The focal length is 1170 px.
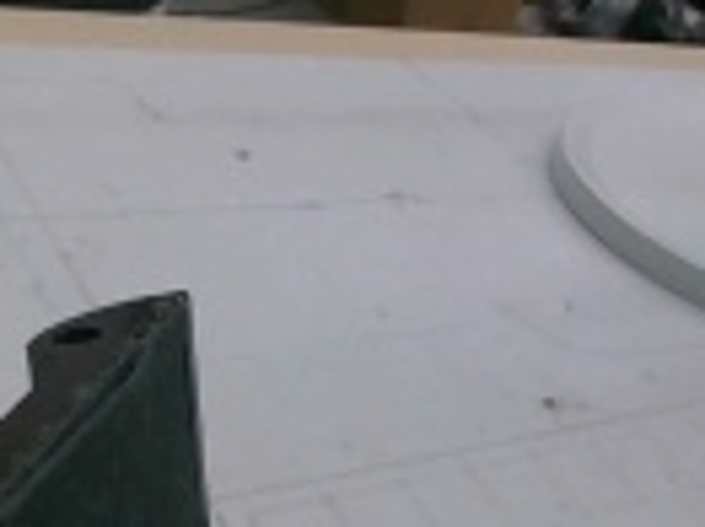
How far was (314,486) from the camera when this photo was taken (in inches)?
10.69

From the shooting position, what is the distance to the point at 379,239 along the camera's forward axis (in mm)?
384

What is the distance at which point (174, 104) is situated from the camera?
1.456ft

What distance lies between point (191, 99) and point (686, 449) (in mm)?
233

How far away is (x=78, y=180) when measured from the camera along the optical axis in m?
0.378

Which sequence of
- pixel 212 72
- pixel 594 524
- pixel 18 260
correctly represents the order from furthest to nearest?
1. pixel 212 72
2. pixel 18 260
3. pixel 594 524

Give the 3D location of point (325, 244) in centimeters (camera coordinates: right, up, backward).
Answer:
(-0.7, 0.6, -37.4)

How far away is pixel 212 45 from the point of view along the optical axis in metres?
0.508

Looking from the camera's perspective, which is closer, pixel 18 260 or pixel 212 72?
pixel 18 260

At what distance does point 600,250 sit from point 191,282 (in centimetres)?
15.3

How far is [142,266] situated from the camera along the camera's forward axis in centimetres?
34.2

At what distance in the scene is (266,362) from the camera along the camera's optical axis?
12.24 inches

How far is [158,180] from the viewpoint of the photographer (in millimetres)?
390

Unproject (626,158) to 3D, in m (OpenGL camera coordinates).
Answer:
(0.111, 0.042, -0.463)

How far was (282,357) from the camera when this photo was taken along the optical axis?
31.4 centimetres

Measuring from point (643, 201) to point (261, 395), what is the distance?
0.627 ft

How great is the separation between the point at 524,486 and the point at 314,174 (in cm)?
16.6

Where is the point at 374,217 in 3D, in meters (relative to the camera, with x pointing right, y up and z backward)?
(0.008, 0.015, -0.395)

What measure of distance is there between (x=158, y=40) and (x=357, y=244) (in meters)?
0.168

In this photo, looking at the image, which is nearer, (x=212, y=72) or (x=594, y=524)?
(x=594, y=524)

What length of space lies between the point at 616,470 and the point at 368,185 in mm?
157

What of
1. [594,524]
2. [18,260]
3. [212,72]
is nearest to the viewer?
[594,524]
